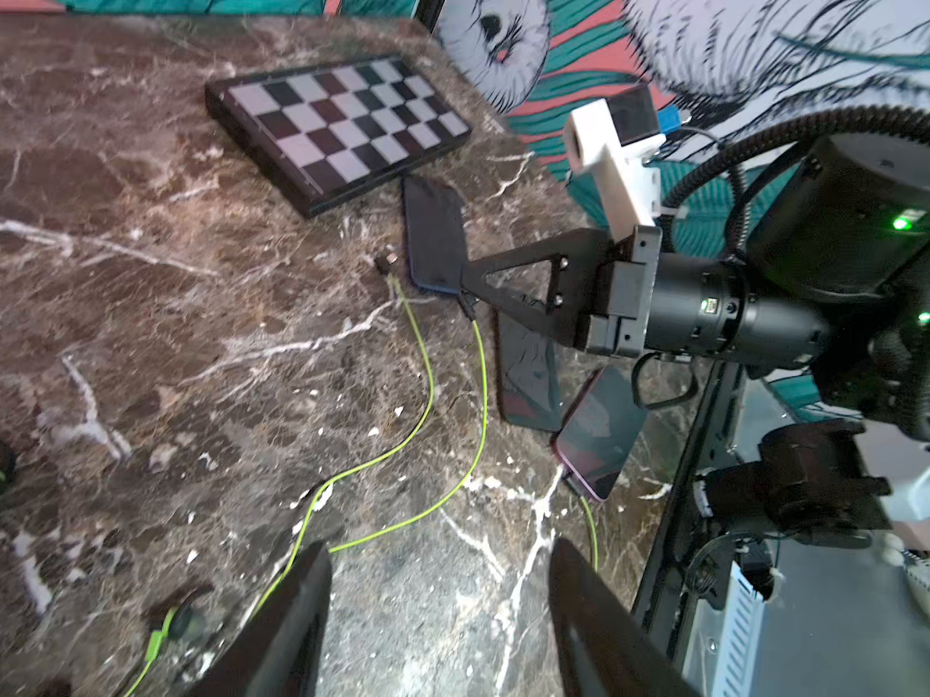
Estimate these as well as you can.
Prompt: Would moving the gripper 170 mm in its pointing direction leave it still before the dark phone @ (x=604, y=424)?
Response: Yep.

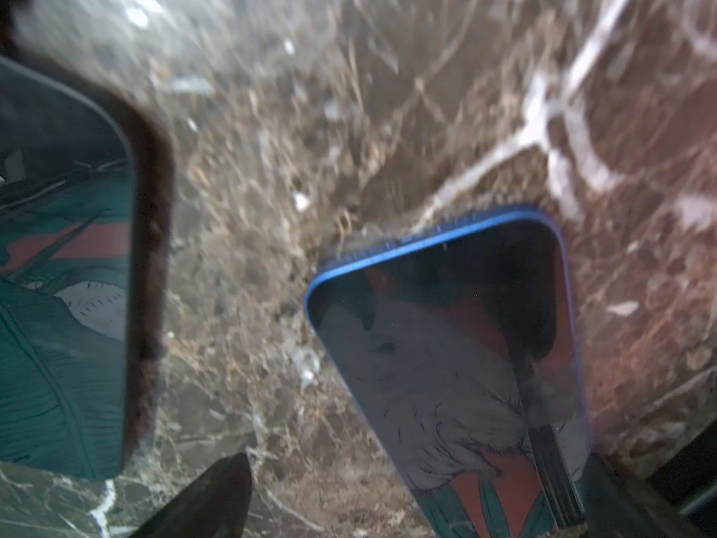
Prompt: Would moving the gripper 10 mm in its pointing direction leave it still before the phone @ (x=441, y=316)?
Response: Yep.

